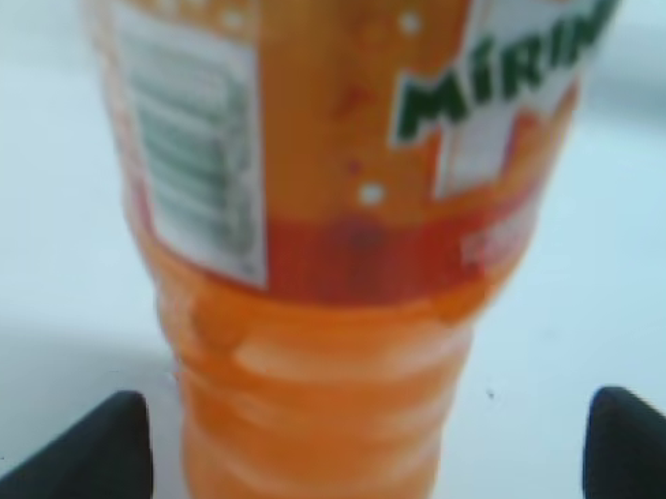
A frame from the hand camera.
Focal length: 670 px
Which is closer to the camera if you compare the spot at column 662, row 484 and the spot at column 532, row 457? The spot at column 662, row 484
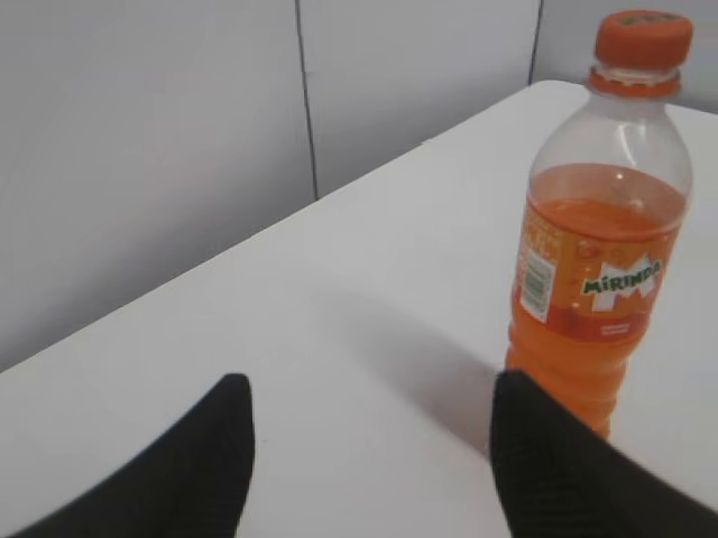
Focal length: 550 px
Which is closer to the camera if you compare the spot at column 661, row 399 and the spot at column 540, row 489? The spot at column 540, row 489
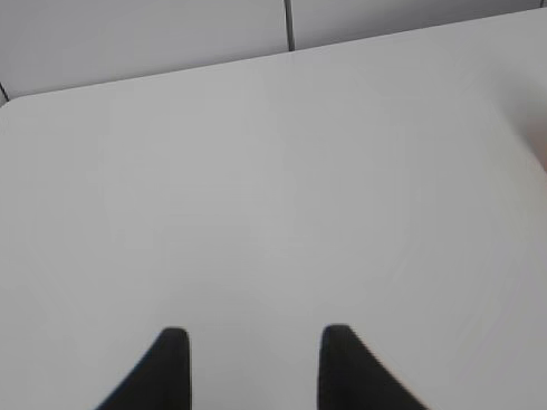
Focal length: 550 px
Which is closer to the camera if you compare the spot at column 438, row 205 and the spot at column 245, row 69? The spot at column 438, row 205
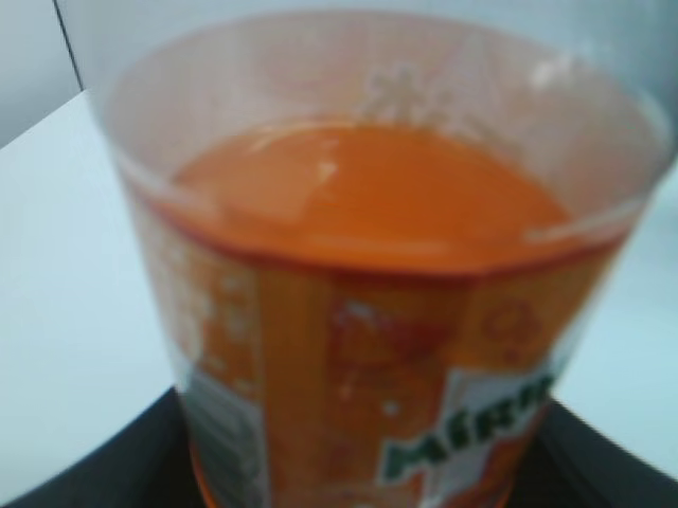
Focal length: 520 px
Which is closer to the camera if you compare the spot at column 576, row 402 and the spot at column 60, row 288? The spot at column 576, row 402
